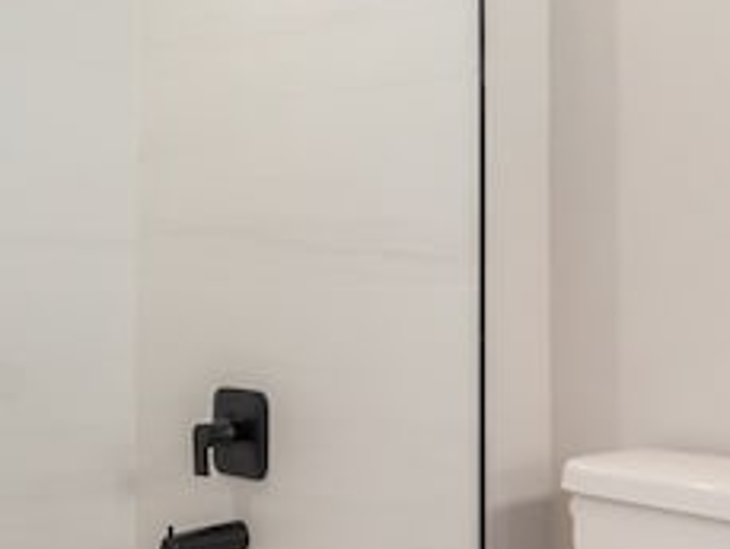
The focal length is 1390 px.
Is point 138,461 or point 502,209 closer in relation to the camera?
point 502,209

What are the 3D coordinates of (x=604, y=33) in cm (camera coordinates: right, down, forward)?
(36, -36, 210)

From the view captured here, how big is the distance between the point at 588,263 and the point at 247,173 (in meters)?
0.63

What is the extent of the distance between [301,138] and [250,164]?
138mm

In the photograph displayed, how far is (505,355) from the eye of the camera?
2.09 m

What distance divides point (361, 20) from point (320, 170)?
0.25m

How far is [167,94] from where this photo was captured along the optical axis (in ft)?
8.42

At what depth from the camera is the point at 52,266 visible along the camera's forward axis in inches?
99.6

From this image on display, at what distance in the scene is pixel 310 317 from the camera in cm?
228

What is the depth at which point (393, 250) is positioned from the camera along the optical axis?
2.15m

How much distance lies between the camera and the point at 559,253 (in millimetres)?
2156

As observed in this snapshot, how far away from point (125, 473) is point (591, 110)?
1138 mm

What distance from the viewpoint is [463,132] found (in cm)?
206

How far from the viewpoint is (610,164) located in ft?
6.87

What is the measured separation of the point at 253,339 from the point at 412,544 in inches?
18.7

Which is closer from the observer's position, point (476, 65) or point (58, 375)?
point (476, 65)

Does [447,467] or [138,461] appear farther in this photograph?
[138,461]

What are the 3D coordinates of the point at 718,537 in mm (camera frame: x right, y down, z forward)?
(427, 317, 1733)

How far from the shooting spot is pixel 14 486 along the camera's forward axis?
8.12ft

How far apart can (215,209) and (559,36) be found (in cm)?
69

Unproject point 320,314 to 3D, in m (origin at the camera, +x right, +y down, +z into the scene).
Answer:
(-0.07, 0.06, 2.27)
